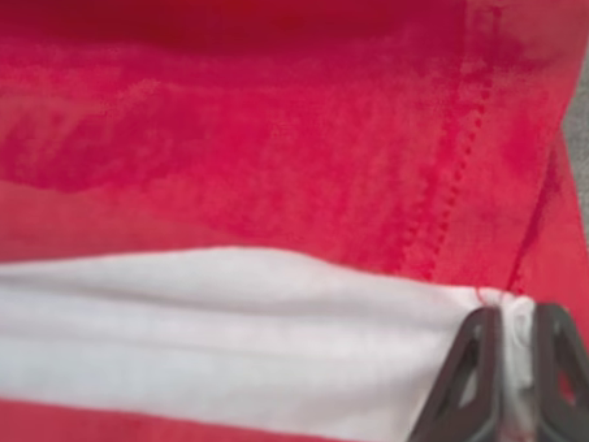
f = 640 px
(1) Camera distance of the red garment located at column 52, row 66?
Solution: 13.0 cm
(2) Measure the red garment located at column 52, row 66 to pixel column 276, row 116, straight line.
Solution: 4.1 cm
(3) Of pixel column 250, row 146 and pixel column 505, row 295, which lies nearer to the camera?
Solution: pixel column 505, row 295
(4) Not the pixel distance, the real one: how far is pixel column 453, row 142 from pixel column 505, row 295?
Solution: 2.7 cm
(5) Please estimate how far pixel column 55, row 241 lies from pixel column 340, row 8.
Solution: 5.8 cm
(6) distance from camera to pixel column 276, row 116?
Solution: 11.7 cm
(7) Camera-to-pixel column 453, row 142 range?
Solution: 10.4 cm
